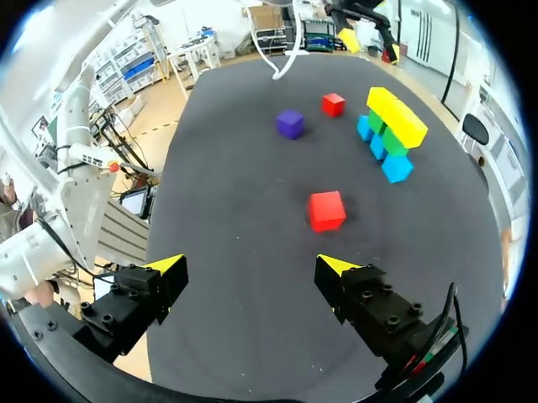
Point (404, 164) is 2.9 centimeters above the table.
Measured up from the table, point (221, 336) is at 0.0 centimeters.
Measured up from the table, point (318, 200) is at 3.0 centimeters.
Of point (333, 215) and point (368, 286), point (368, 286) is higher.
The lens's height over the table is 18.0 centimeters.
